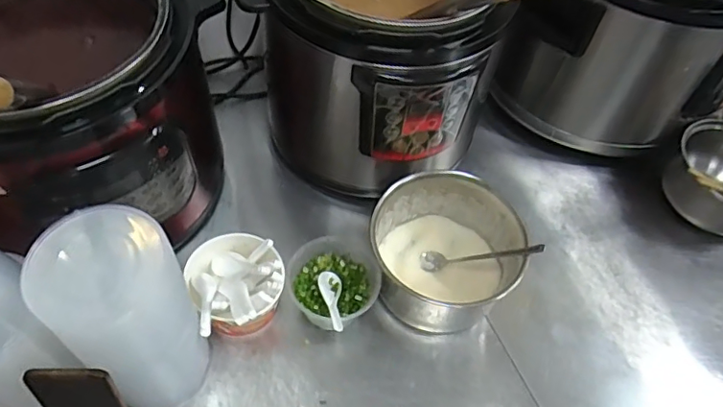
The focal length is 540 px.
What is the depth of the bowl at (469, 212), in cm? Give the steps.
Edge pixels: (446, 171), (446, 334)
Real size ≈ 21.4 cm
Apparent size = 334 − 171 = 163 px
Depth = focal length × real size ÷ apparent size = 540 × 21.4 ÷ 163 = 70.9 cm
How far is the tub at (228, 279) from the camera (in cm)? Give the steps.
Edge pixels: (234, 233), (234, 336)
Real size ≈ 12.8 cm
Apparent size = 336 − 233 = 103 px
Depth = focal length × real size ÷ apparent size = 540 × 12.8 ÷ 103 = 67.1 cm
